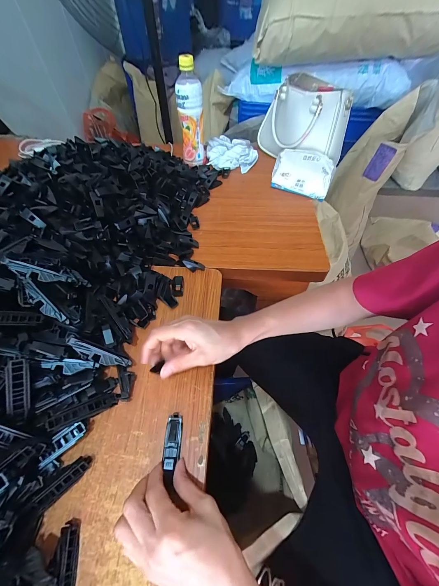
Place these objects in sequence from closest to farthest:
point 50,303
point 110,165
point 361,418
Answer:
point 361,418 < point 50,303 < point 110,165

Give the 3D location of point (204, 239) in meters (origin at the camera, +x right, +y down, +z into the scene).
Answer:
(-0.031, -0.109, 0.501)

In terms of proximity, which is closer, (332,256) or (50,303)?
(50,303)

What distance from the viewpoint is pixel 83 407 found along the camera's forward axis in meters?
0.299

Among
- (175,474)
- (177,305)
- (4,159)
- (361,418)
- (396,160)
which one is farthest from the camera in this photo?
(4,159)

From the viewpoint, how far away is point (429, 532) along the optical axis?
0.196 metres

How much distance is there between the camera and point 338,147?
0.580m

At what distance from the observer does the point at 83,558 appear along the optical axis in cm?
23.9

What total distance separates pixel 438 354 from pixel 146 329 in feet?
1.147

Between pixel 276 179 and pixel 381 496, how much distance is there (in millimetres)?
591

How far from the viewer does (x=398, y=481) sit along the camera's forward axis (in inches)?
9.47

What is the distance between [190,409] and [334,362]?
31.9cm

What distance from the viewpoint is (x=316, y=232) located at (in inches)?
20.02

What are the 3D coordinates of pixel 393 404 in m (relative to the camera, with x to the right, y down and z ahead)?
(0.179, 0.115, 0.253)

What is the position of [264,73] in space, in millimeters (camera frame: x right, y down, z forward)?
(162, -789, 882)

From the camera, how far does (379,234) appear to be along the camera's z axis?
123.7cm

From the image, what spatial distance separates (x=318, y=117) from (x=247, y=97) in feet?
1.756

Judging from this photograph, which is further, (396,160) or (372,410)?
(396,160)

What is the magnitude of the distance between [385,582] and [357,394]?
0.221m

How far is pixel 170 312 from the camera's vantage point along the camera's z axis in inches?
15.77

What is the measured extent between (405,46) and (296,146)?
577 millimetres

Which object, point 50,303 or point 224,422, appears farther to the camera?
point 224,422

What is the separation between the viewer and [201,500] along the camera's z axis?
0.237 meters
